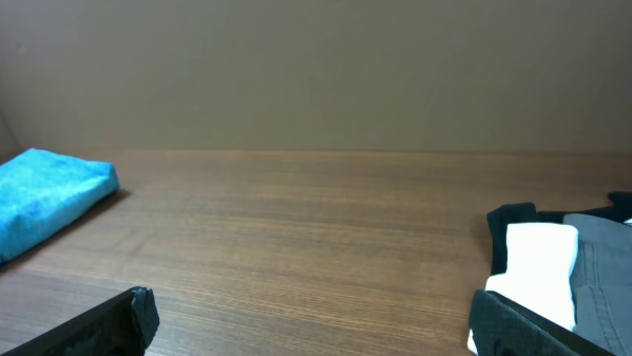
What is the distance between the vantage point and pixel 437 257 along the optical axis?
0.37m

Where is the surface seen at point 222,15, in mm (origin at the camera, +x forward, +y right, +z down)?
(572, -158, -273)

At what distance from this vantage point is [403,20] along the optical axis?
506mm

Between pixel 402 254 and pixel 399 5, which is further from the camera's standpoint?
pixel 399 5

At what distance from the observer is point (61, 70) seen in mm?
721

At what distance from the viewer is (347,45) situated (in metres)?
0.55

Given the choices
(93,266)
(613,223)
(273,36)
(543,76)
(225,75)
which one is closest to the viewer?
(613,223)

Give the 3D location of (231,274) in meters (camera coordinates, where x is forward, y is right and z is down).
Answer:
(0.378, -0.094, 0.107)

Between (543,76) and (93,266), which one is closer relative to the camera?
(93,266)

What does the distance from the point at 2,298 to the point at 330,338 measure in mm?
379

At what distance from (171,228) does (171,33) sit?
1.196ft

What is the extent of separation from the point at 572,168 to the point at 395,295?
1.210 feet

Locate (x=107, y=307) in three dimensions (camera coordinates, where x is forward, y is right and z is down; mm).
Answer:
(75, -47, 29)

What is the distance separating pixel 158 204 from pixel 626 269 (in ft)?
1.86

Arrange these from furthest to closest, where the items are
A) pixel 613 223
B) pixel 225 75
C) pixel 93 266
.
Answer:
1. pixel 225 75
2. pixel 93 266
3. pixel 613 223

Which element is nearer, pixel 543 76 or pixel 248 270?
pixel 248 270

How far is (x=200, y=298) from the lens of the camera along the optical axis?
1.148ft

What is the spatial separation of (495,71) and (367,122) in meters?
0.21

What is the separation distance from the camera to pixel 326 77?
1.909 ft

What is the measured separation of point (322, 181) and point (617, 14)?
17.55 inches

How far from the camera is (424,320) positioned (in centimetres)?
30.0

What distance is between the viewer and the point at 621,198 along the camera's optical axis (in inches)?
16.29

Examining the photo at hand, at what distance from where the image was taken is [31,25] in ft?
2.24
